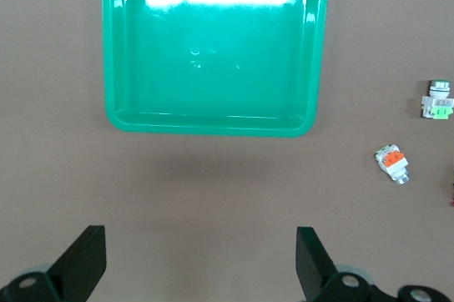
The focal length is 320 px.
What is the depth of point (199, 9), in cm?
50.3
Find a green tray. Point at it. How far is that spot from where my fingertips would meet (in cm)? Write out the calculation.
Where the fingertips would meet: at (201, 233), depth ≈ 16.4 cm
Green tray: at (120, 42), depth ≈ 49.9 cm
Forward = object depth − fingertip depth = 49.9 − 16.4 = 33.5 cm
Right of the fingertips ≈ -14.7 cm
Down from the fingertips ≈ -16.9 cm
Total distance = √(forward² + right² + down²) = √(33.5² + (-14.7)² + (-16.9)²) = 40.3 cm
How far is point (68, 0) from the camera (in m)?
0.495
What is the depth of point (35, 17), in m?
0.498
